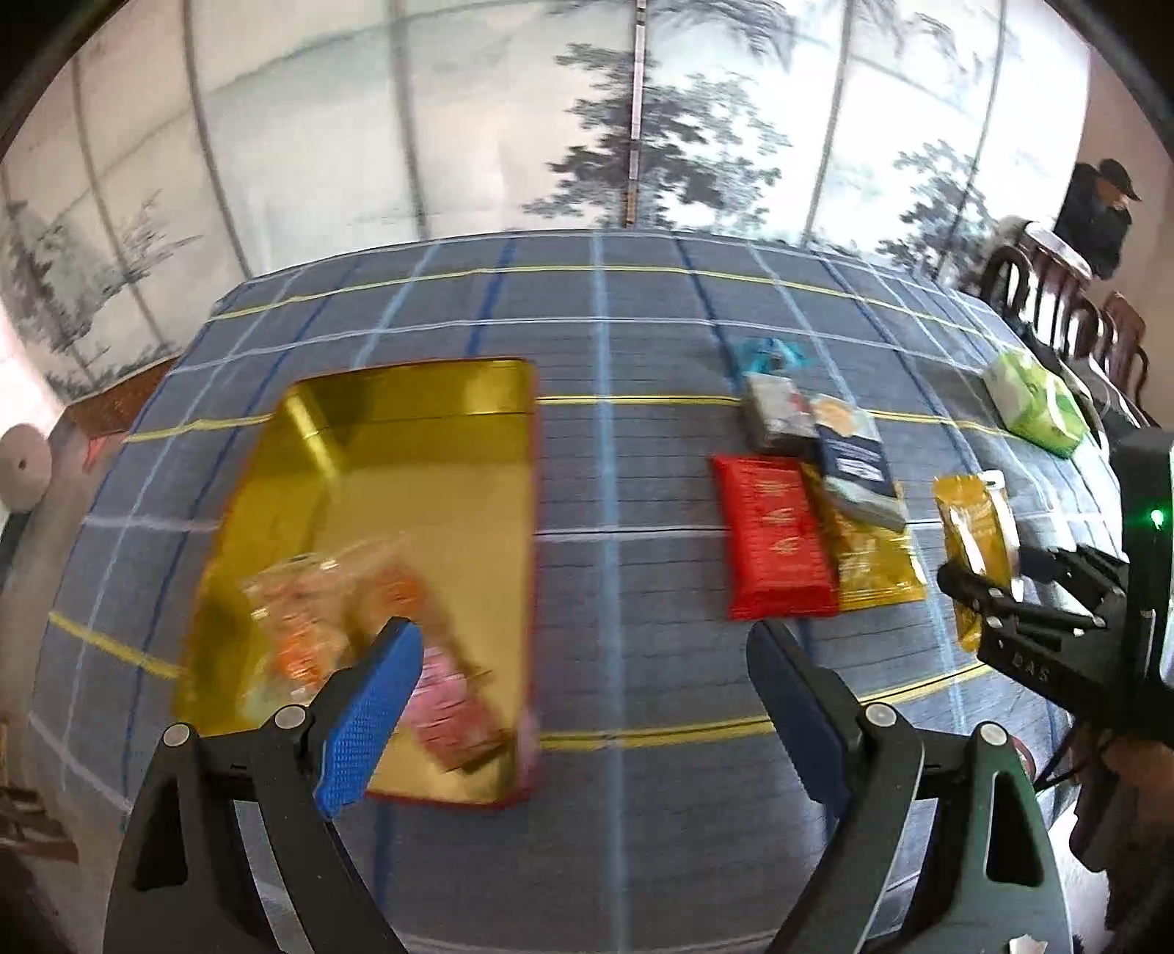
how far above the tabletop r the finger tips ~3.3 inches
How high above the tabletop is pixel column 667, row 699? ~0.0 inches
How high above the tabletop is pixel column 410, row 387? ~1.4 inches
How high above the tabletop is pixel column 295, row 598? ~1.4 inches
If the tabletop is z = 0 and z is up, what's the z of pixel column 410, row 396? ~1.1 inches
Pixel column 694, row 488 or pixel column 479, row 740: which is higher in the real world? Pixel column 479, row 740
